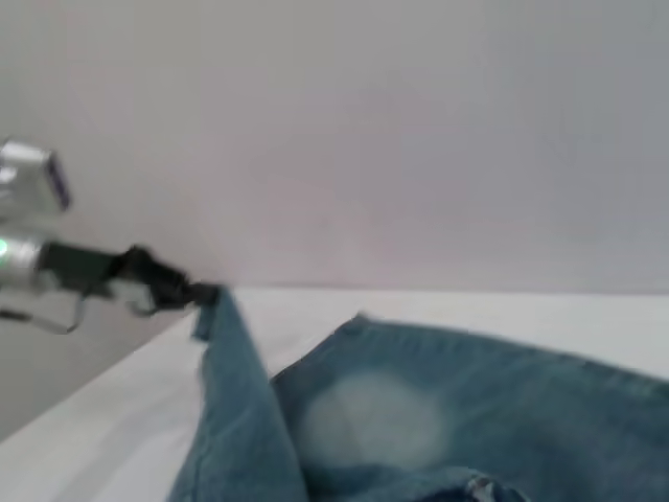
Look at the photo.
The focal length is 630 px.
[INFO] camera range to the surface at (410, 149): 563 mm.
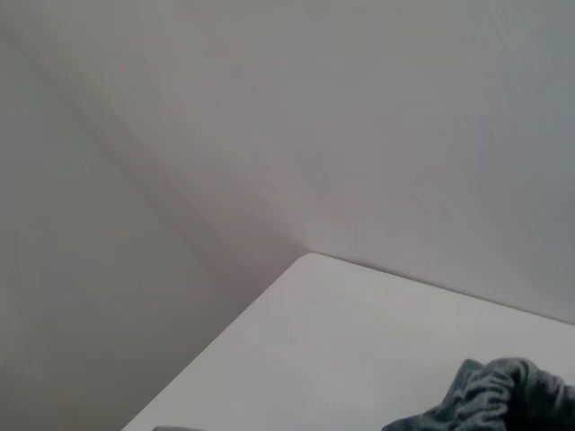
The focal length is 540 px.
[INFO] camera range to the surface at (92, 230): 1298 mm.
